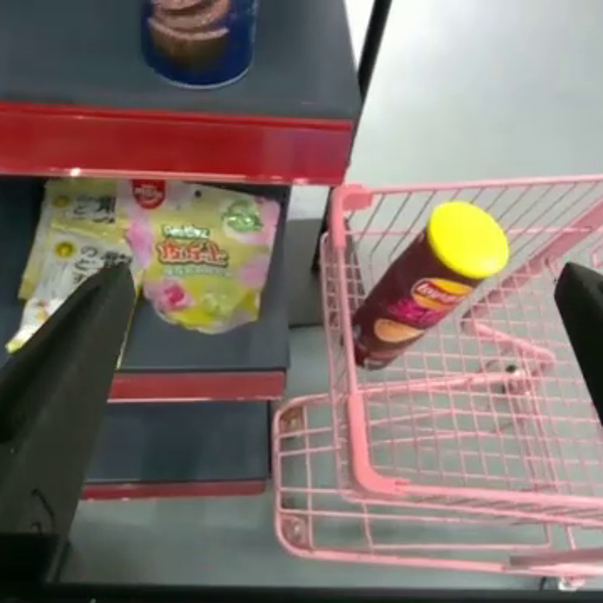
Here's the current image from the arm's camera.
Looking at the picture, what's the actual width of the yellow lid near [466, 237]? -> 6.7 cm.
I'd like to know which is nearer the camera: the cart near [444, 468] or the yellow lid near [466, 237]. -> The yellow lid.
